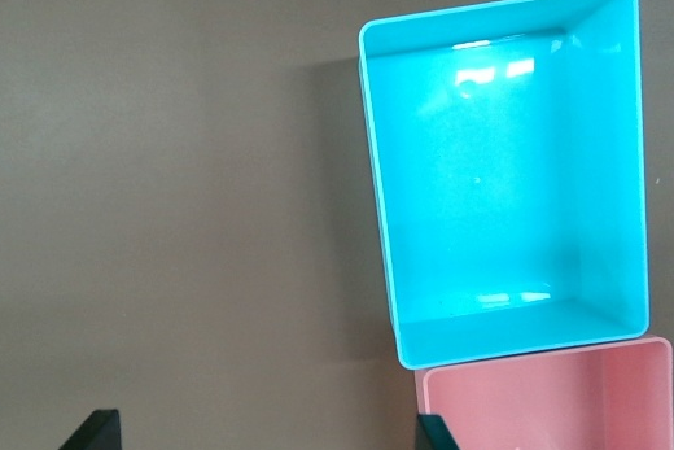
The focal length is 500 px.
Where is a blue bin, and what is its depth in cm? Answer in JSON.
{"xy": [504, 104], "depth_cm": 53.7}
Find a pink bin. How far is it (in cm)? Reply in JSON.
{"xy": [574, 422], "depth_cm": 59.4}
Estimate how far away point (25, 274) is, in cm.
57.0
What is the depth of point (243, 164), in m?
0.549
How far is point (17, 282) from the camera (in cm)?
57.2
